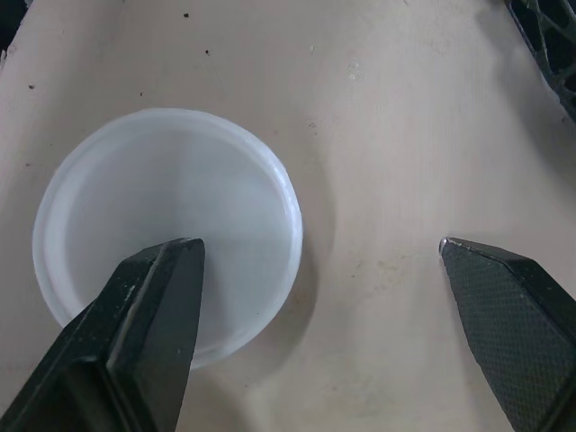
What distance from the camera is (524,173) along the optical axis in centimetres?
10.3

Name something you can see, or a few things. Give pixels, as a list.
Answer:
- clear lid (163, 189)

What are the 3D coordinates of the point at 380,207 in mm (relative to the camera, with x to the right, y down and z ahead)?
(27, -4, 104)

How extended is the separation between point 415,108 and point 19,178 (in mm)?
117

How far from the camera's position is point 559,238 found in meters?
0.101

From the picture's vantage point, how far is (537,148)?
103mm

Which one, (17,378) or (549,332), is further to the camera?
(17,378)

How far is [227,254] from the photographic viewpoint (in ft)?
0.311

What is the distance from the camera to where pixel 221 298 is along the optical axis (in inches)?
3.72

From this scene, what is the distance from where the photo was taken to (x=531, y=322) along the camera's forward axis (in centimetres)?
6.7

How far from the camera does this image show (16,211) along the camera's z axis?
0.321 ft

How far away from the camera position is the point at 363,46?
106 mm

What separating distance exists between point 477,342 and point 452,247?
25 mm

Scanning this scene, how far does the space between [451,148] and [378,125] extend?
0.074ft

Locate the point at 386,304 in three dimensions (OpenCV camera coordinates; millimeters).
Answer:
(28, 24, 101)

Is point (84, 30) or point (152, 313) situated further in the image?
point (84, 30)

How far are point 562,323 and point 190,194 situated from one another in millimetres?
84
